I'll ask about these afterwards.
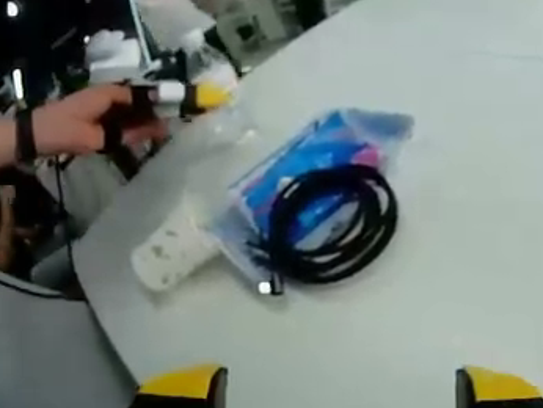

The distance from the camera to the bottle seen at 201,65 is 406 millimeters.
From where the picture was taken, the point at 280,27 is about 3786 millimeters away.
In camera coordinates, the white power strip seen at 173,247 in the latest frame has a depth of 290 millimeters.
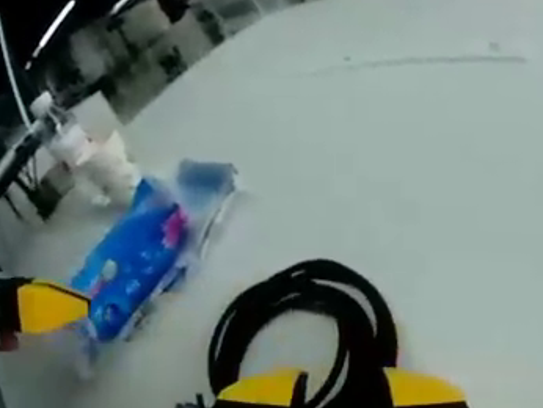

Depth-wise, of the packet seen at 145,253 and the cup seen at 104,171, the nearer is the packet.
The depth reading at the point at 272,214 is 253 millimeters.
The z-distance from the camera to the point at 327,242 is 210 millimeters.
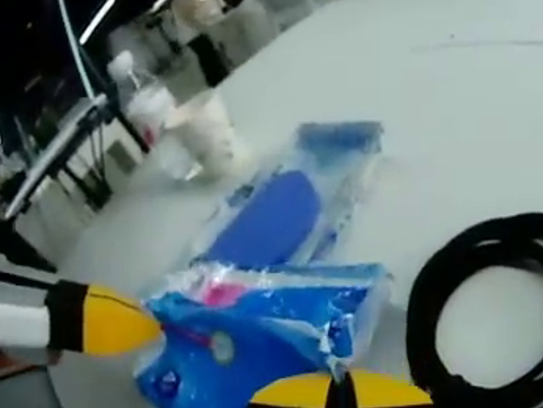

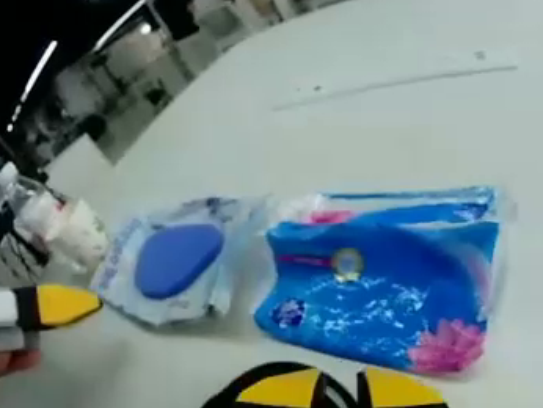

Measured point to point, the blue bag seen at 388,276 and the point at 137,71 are 4382 millimeters apart.
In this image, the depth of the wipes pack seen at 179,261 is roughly 265 millimeters.
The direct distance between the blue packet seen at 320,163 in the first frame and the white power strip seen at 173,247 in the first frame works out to 155 millimeters.
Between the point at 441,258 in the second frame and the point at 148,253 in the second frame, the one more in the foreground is the point at 441,258 in the second frame.
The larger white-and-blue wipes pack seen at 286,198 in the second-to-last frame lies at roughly 258 millimeters from the camera.
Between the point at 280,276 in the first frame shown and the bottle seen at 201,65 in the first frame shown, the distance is 302 millimeters.
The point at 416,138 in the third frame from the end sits 242 millimeters from the camera.
